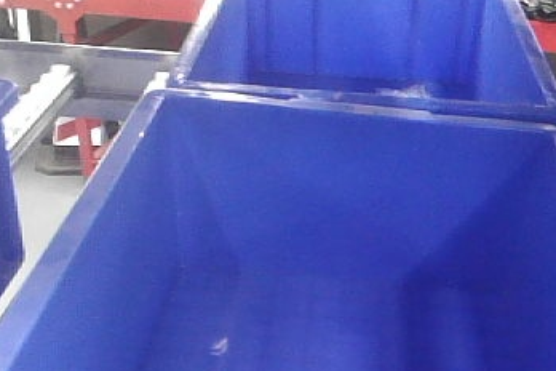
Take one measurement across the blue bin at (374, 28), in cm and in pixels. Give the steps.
True size ≈ 35.3 cm
Edges: (202, 12), (538, 44)
Size in pixels = √((538 - 202)² + (44 - 12)²) = 338 px
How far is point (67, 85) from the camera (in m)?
1.097
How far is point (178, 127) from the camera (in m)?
0.669
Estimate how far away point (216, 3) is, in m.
0.860
